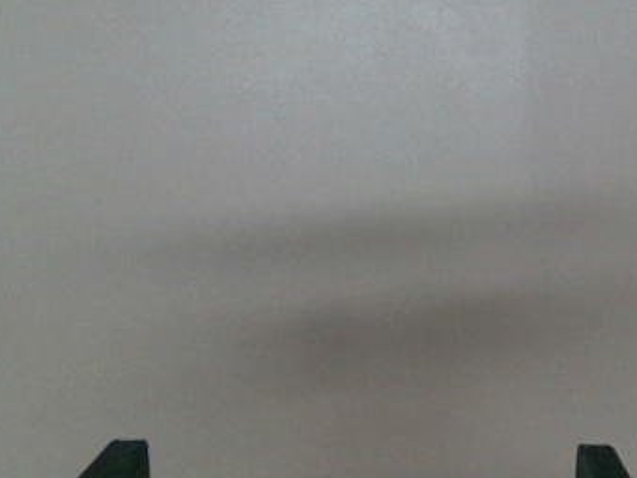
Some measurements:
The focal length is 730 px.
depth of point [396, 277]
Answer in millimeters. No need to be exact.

Its depth is about 541 mm.

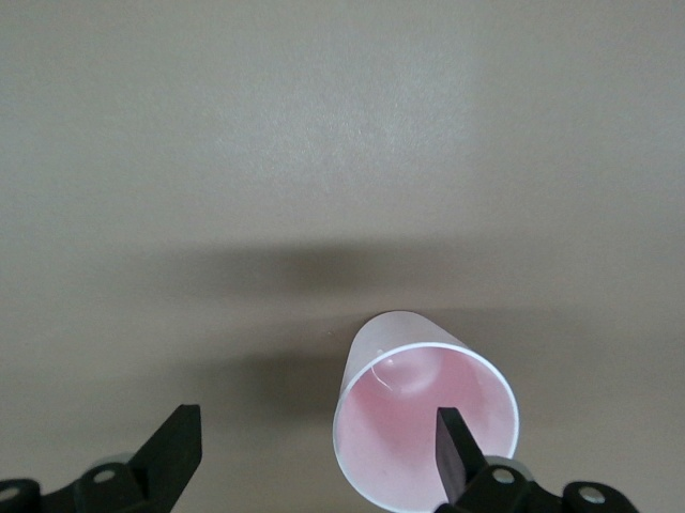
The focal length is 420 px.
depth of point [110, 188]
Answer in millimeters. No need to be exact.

Its depth is about 225 mm.

